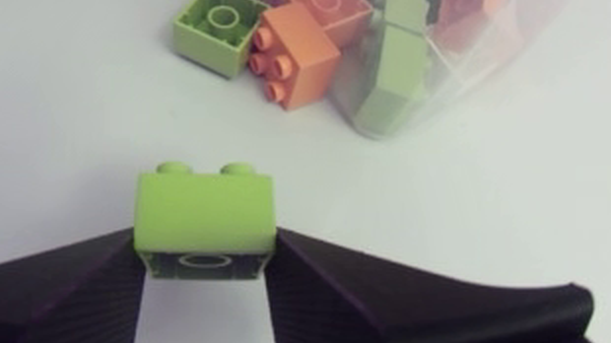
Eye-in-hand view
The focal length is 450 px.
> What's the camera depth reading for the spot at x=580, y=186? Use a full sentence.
The spot at x=580, y=186 sits 21.1 centimetres from the camera.
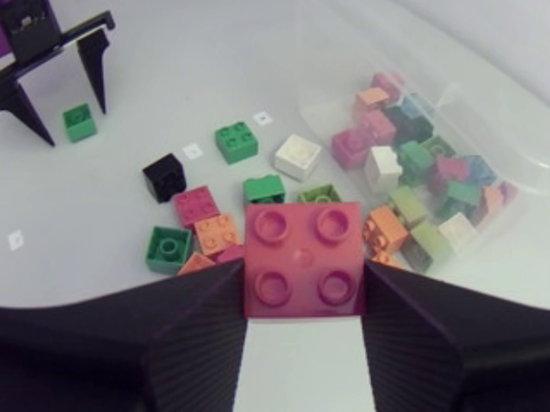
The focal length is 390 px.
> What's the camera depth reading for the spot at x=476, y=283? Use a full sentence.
The spot at x=476, y=283 sits 30.4 centimetres from the camera.
